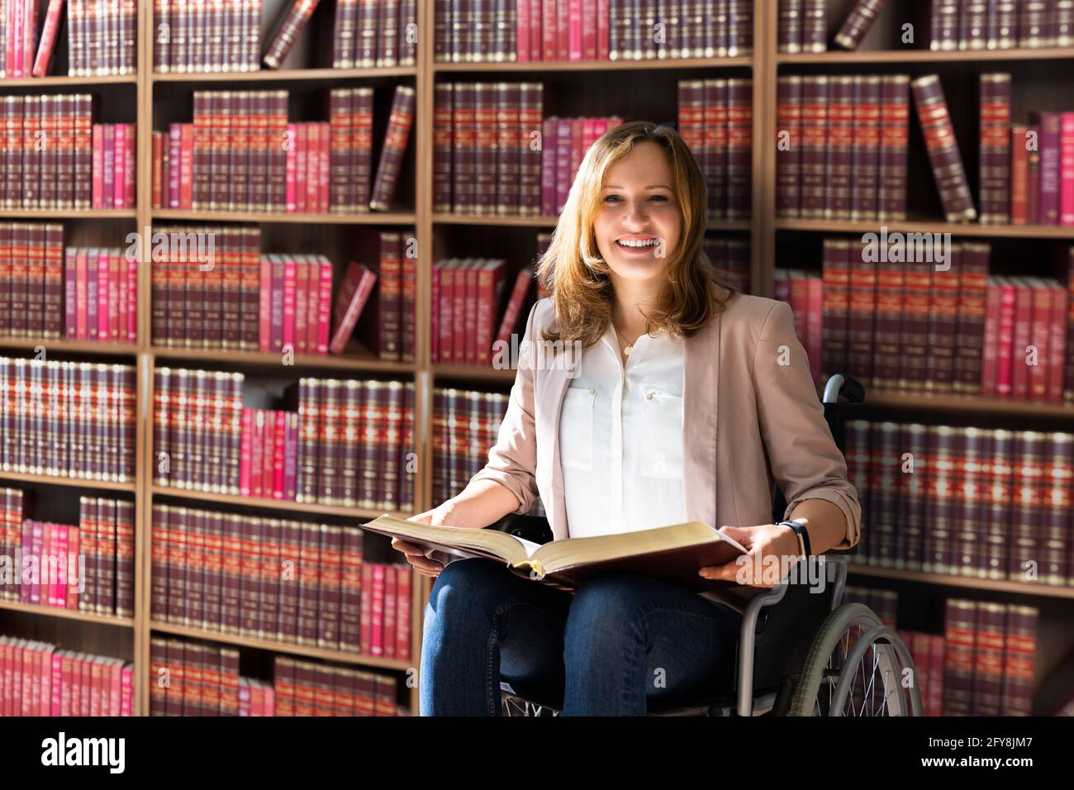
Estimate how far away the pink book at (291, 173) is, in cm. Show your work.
Opposite edges: (291, 123), (291, 212)
True size ≈ 20.1 cm
Apparent size = 212 − 123 = 89 px
Focal length ≈ 1070 px
Distance = focal length × true size ÷ apparent size = 1070 × 20.1 ÷ 89 = 241.7 cm
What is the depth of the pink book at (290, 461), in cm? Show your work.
Opposite edges: (292, 413), (289, 500)
True size ≈ 20.2 cm
Apparent size = √((292 − 289)² + (500 − 413)²) = 87 px
Distance = focal length × true size ÷ apparent size = 1070 × 20.2 ÷ 87 = 248.4 cm
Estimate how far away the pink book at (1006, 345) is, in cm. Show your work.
Opposite edges: (1008, 282), (1003, 396)
True size ≈ 22.1 cm
Apparent size = √((1008 − 1003)² + (396 − 282)²) = 114 px
Distance = focal length × true size ÷ apparent size = 1070 × 22.1 ÷ 114 = 207.4 cm
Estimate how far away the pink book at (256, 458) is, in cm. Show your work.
Opposite edges: (258, 409), (256, 496)
True size ≈ 20.2 cm
Apparent size = √((258 − 256)² + (496 − 409)²) = 87 px
Distance = focal length × true size ÷ apparent size = 1070 × 20.2 ÷ 87 = 248.4 cm
